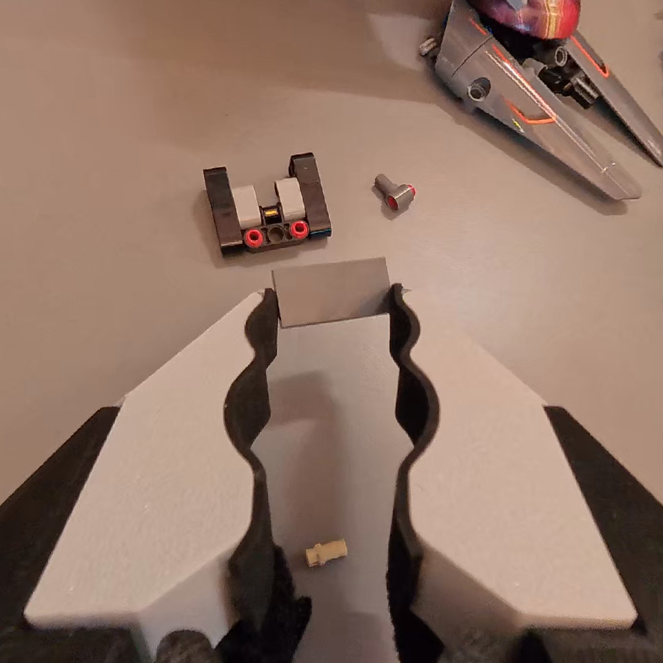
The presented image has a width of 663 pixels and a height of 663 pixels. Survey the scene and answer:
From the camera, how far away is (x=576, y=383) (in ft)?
0.635

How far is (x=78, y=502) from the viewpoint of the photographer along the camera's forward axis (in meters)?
0.075

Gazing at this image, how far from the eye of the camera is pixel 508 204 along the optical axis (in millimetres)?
220

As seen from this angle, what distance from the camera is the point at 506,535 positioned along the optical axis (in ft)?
0.233

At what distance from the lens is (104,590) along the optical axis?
0.210ft

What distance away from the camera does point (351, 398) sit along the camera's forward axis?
0.184 meters

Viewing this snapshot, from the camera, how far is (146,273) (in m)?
0.194
